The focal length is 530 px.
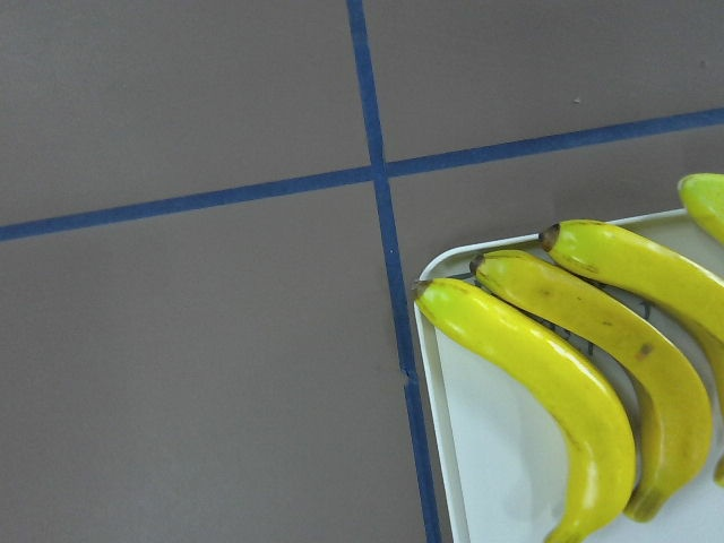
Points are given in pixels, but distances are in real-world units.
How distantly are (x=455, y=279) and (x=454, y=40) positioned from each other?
0.150 m

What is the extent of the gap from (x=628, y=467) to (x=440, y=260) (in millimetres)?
166

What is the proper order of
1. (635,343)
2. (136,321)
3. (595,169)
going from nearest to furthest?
1. (635,343)
2. (595,169)
3. (136,321)

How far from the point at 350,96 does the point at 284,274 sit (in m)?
0.121

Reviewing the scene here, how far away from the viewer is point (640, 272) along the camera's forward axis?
0.973 ft

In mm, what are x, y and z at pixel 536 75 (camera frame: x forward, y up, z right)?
(327, 124, 108)

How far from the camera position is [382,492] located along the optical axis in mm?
351

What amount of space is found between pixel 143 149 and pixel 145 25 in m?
0.079

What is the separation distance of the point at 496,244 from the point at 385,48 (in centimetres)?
14.2

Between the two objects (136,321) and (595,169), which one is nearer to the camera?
(595,169)

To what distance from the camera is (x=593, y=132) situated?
1.076 feet

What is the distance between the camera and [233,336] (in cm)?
34.9

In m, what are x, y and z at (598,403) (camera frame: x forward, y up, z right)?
(0.307, -0.075, 0.138)

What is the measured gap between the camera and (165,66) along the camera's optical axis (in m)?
0.338

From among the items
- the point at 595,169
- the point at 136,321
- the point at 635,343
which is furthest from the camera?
the point at 136,321

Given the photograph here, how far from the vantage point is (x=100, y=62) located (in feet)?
1.117

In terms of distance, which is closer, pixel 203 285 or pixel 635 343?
pixel 635 343

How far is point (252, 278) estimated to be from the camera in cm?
34.6

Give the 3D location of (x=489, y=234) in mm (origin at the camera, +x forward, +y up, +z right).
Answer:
(337, 25, 81)

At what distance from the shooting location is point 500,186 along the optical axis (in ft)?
1.095

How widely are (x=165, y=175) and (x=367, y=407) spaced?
0.661 feet

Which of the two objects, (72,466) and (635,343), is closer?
(635,343)

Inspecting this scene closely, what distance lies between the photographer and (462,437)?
344 mm
